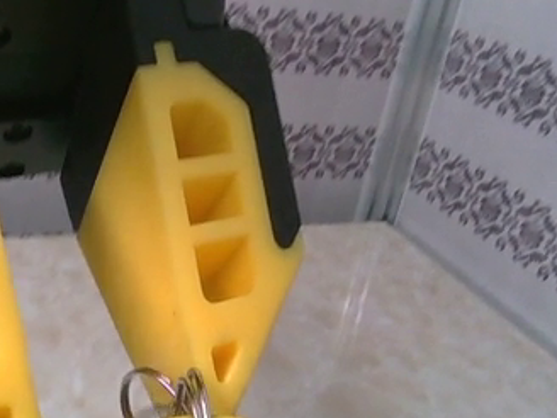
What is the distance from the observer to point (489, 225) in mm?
762

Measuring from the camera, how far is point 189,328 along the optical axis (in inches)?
4.07

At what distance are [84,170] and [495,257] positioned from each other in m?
0.680

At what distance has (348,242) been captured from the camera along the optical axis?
783 millimetres

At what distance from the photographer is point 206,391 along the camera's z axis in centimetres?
10.3

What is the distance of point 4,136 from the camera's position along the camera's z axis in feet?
0.457

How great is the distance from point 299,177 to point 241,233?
736mm

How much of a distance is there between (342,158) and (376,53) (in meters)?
0.136

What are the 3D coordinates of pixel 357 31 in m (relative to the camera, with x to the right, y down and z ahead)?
(0.090, -0.206, 0.786)

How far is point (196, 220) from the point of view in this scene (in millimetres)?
116

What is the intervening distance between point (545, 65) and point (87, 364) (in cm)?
52.7

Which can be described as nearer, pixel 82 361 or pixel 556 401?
pixel 82 361

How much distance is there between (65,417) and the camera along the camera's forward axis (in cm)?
44.0

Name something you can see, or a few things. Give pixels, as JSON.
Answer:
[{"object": "silver keyring", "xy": [201, 401]}]

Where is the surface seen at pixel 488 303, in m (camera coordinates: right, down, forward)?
(0.223, 0.101, 0.745)

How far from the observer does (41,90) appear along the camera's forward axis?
13.3cm

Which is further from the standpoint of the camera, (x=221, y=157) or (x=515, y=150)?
(x=515, y=150)

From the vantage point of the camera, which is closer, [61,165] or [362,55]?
[61,165]
